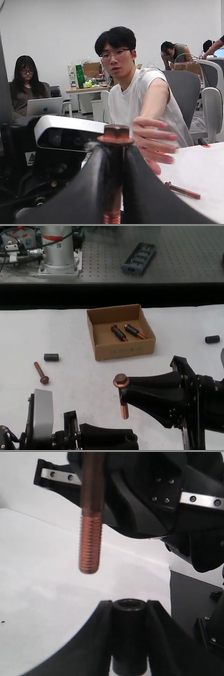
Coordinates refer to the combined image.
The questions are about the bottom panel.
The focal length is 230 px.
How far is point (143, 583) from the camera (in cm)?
54.9
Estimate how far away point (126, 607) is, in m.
0.10
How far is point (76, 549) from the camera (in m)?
0.63
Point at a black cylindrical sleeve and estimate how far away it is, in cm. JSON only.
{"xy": [129, 639], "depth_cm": 9.9}
